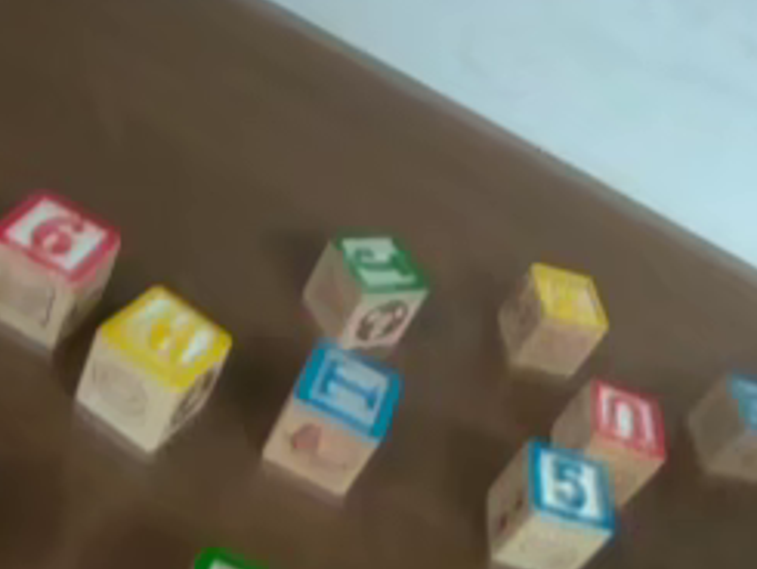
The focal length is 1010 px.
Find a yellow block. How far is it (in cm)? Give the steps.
Position in the image: (165, 332)
Edge pixels: (128, 310), (209, 368)
Size in pixels = √((209 - 128)² + (368 - 310)²) = 100 px
True size ≈ 3.0 cm
Depth = focal length × true size / size in pixels = 1010 × 3.0 / 100 = 30.3 cm
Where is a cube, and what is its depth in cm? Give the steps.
Position in the image: (47, 248)
Edge pixels: (12, 329), (72, 207)
Size in pixels = √((72 - 12)² + (329 - 207)²) = 136 px
True size ≈ 4.2 cm
Depth = focal length × true size / size in pixels = 1010 × 4.2 / 136 = 31.2 cm
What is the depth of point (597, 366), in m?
0.440
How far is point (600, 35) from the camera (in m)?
0.511
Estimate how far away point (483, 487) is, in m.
0.358
